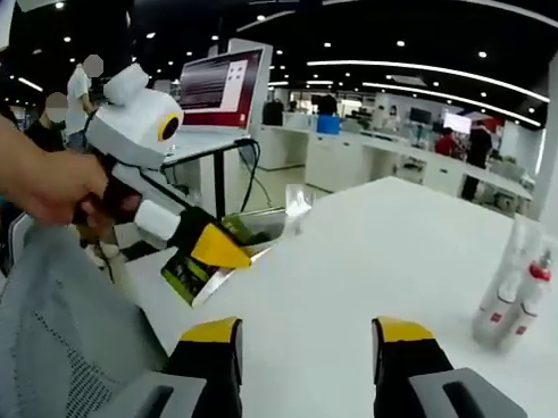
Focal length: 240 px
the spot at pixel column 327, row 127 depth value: 305 centimetres.
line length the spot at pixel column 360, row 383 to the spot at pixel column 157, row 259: 38 centimetres.
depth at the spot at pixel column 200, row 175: 193 centimetres.
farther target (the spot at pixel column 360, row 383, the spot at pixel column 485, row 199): The spot at pixel column 485, row 199.
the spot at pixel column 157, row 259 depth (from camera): 40 centimetres.
